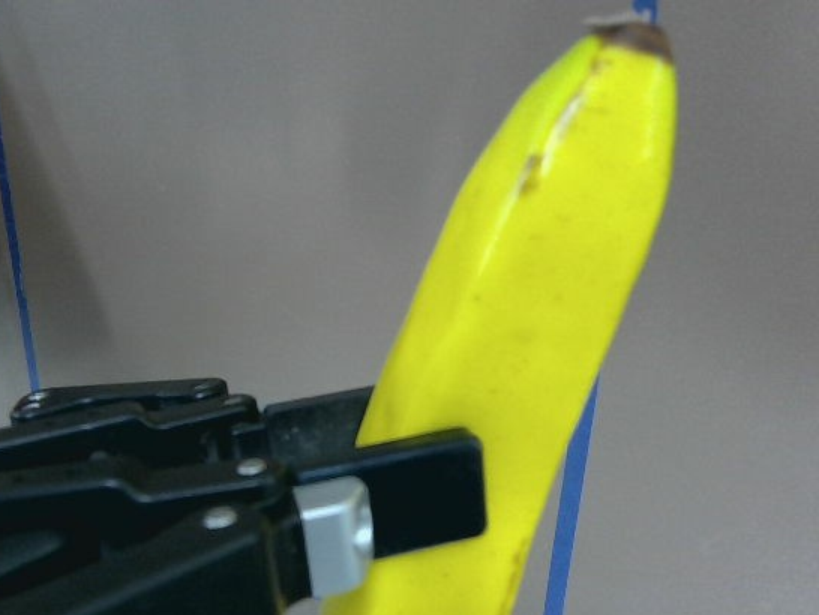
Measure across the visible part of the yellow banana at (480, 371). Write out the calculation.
Real span ≈ 3.3 cm
Opposite edges: (396, 343), (582, 406)
Span in pixels = √((582 - 396)² + (406 - 343)²) = 196 px
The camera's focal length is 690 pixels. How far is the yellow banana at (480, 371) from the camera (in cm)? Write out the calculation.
Depth = focal length × real span / span in pixels = 690 × 3.3 / 196 = 11.6 cm
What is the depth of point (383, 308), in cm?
37.9
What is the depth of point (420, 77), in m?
0.331
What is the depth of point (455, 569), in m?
0.120
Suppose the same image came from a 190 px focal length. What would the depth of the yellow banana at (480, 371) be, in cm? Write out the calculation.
Depth = focal length × real span / span in pixels = 190 × 3.3 / 196 = 3.2 cm
